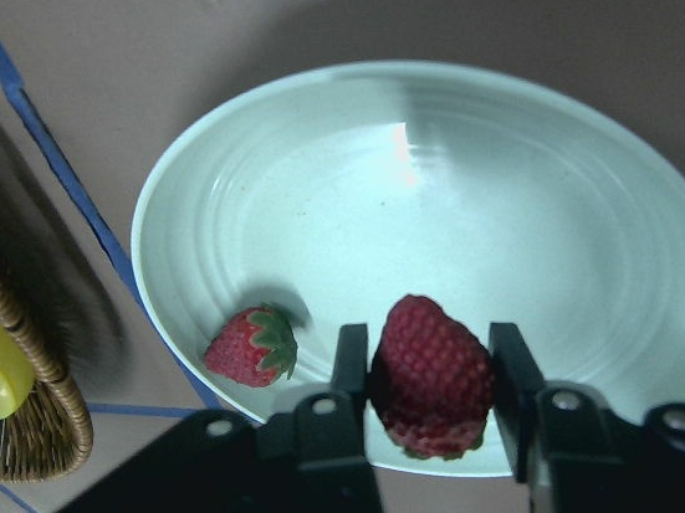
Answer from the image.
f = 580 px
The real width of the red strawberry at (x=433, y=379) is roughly 2.8 cm.
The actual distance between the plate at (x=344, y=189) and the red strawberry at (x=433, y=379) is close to 7.8 cm.
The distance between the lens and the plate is 18.6 cm.
